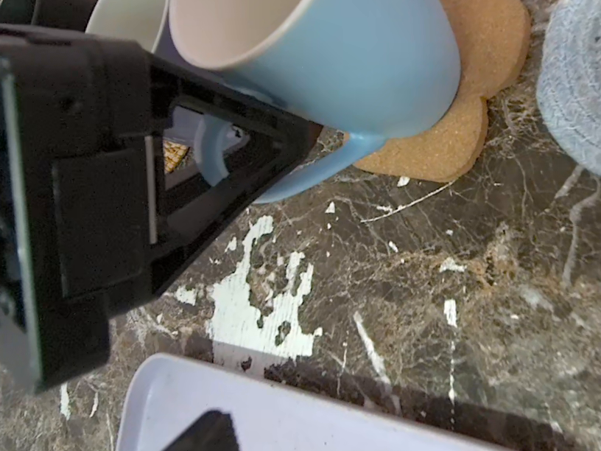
Give me the depth of point <254, 163>. (in metres)
Answer:
It's 0.193 meters away.
Give me the depth of point <383, 99>. (in metres)
Answer:
It's 0.191 meters away.
Give me the depth of point <43, 200>. (in metres)
Answer:
It's 0.113 meters away.
